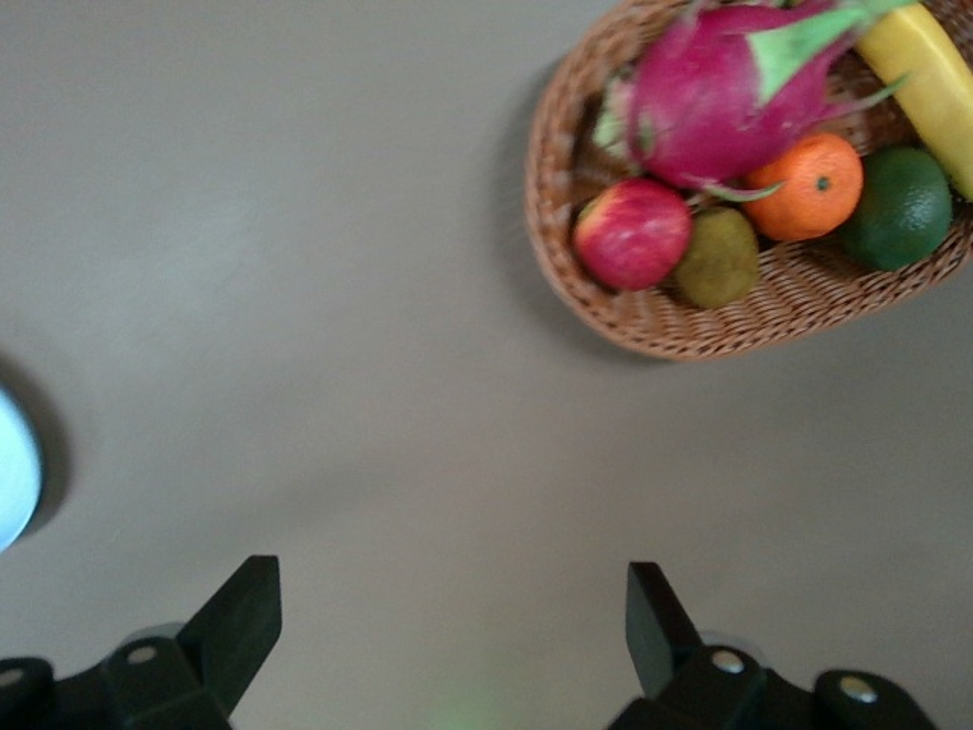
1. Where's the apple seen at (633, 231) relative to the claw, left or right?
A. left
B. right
B
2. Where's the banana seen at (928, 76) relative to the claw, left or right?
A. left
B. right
B
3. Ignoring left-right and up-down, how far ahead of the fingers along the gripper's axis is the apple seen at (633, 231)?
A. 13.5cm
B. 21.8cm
B
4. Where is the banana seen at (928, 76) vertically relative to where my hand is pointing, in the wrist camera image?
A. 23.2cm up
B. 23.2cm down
A
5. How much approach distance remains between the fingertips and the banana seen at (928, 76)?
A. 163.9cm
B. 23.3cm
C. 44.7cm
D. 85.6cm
B
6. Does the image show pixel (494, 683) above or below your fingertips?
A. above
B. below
B
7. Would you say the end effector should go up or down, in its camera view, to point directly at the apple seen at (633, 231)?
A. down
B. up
B
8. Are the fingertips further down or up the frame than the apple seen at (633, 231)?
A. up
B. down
B
